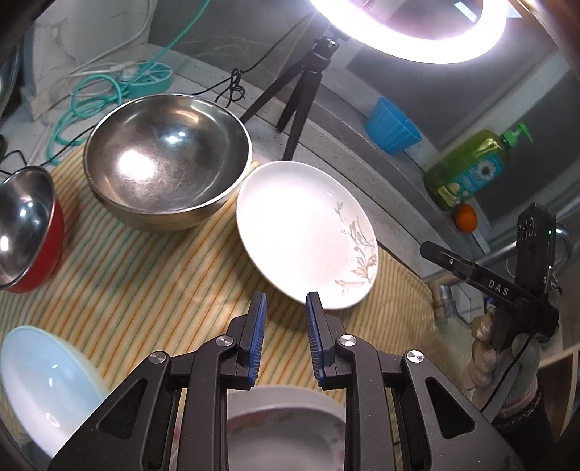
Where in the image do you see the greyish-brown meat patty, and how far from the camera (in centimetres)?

Greyish-brown meat patty not found

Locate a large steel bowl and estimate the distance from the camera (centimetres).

(x=167, y=178), 18.4 centimeters

